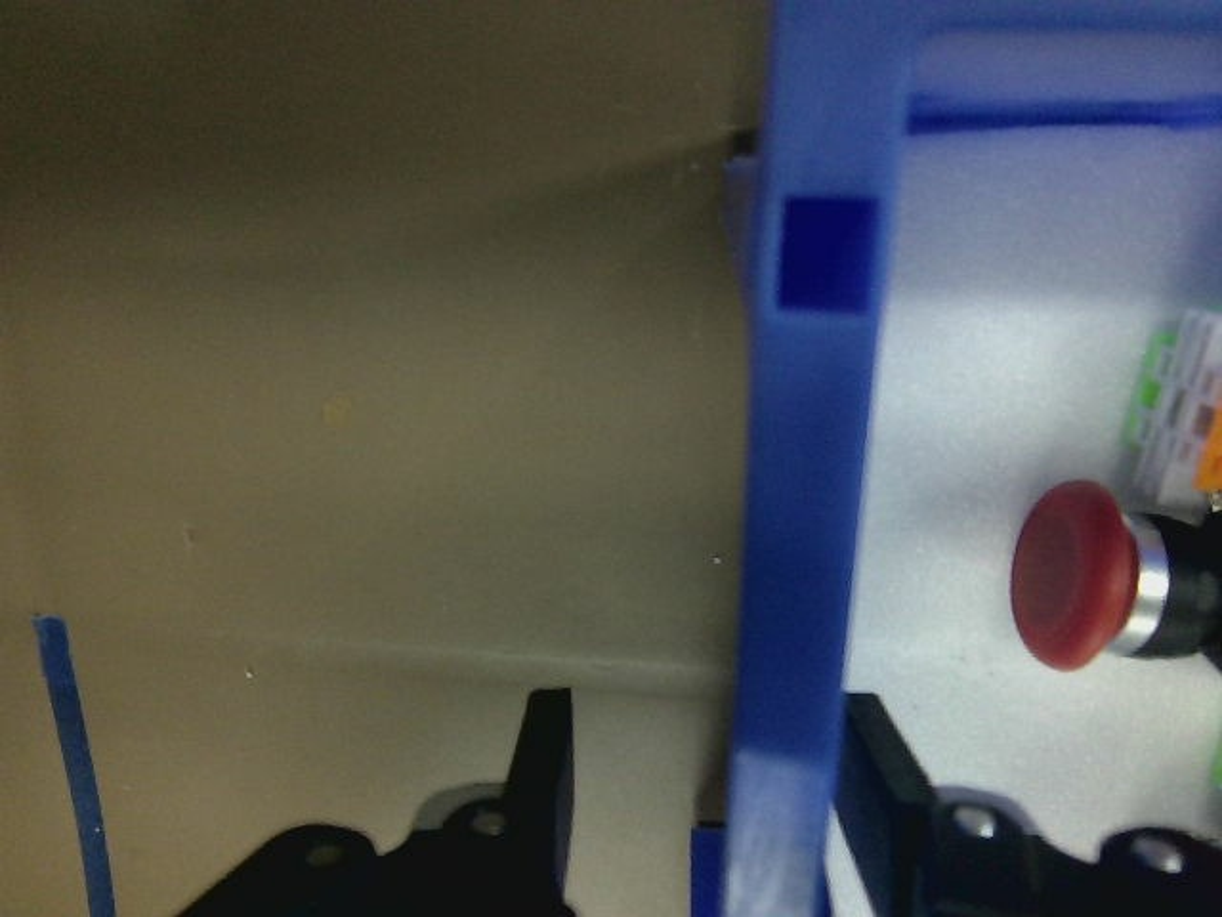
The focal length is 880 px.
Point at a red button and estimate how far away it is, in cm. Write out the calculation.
Position in the image: (1075, 554)
Edge pixels: (1074, 482), (1074, 667)
Size in the image = 667 - 482 = 185 px
True size: about 3.7 cm
Distance = focal length * true size / size in the image = 880 * 3.7 / 185 = 17.6 cm
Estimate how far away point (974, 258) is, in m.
0.19
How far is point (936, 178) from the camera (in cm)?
18.9
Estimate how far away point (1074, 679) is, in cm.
21.8
